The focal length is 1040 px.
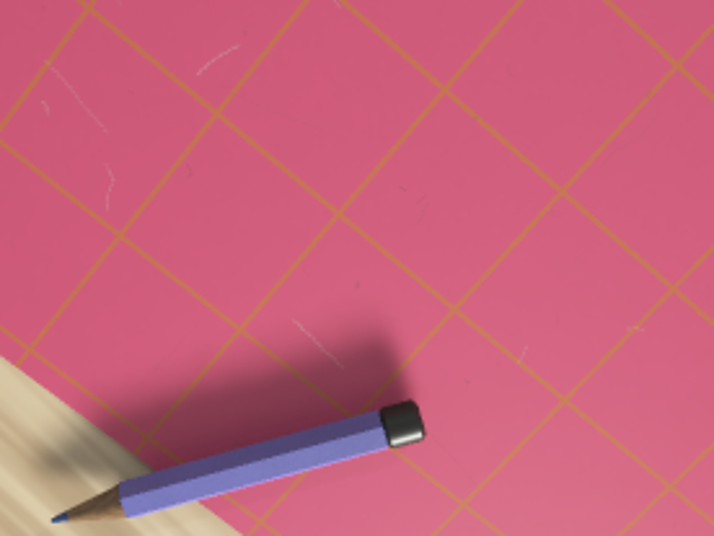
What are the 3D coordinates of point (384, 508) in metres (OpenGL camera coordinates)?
(0.006, -0.057, -0.245)

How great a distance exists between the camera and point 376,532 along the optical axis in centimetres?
24.6

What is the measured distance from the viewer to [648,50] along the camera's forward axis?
22.5 centimetres

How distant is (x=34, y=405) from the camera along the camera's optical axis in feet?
0.76

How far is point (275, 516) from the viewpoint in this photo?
24.3 centimetres

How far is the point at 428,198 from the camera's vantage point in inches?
8.98

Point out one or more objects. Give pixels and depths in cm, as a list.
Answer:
- pencil [254,464]: 22.9 cm

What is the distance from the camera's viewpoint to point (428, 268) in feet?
0.76

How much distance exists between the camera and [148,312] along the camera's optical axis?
0.23 meters

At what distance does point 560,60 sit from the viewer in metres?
0.22
